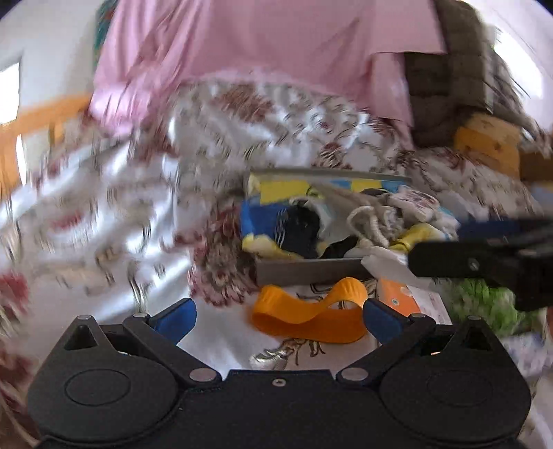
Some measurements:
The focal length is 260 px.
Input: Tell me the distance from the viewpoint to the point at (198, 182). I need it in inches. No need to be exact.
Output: The depth is 17 in.
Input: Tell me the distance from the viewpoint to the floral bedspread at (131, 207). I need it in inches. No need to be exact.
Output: The depth is 10 in.
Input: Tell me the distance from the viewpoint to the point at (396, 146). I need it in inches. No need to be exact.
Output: The depth is 25 in.
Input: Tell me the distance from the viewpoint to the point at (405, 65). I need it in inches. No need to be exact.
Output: The depth is 25 in.
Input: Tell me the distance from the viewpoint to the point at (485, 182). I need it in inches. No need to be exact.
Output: The depth is 17 in.
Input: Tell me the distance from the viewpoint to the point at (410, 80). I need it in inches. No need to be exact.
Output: The depth is 26 in.
